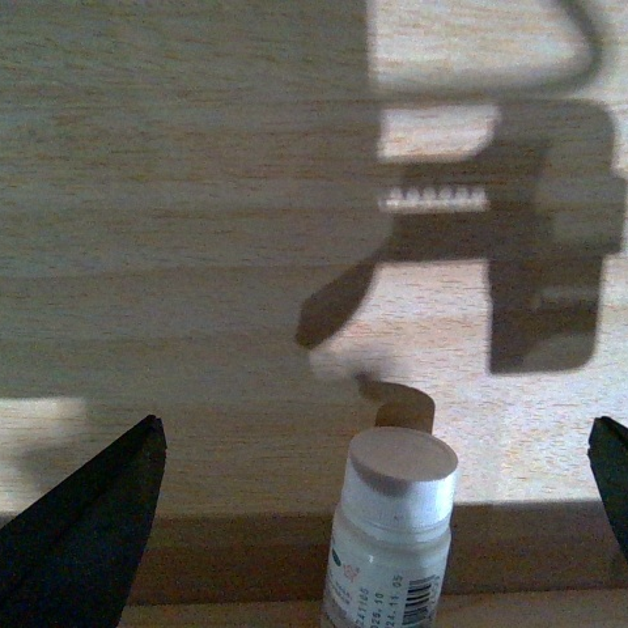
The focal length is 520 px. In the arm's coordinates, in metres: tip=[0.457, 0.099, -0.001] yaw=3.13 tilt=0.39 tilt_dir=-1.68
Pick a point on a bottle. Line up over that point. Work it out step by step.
Bottle: pixel (394, 525)
Where the gripper would land: (356, 390)
Gap right in the image ≈ 0.007 m
Gap up in the image ≈ -0.025 m
Image right, in the arm's axes = (cos(yaw), sin(yaw)) = (cos(3.13), sin(3.13)) = (-1.000, 0.012)
Image up, in the arm's axes = (-sin(yaw), cos(yaw)) = (-0.012, -1.000)
Move = gap right × image right + gap up × image up = 0.007 × (-1.000, 0.012) + (-0.025) × (-0.012, -1.000) = (-0.007, 0.025) m
New position = tip + move = (0.457, 0.099) + (-0.007, 0.025) = (0.450, 0.124) m
Distance to move = √((-0.007)² + 0.025²) = 0.026 m
Lined up before moving (within 0.02 m)? 0.026 ≥ 0.02, so no
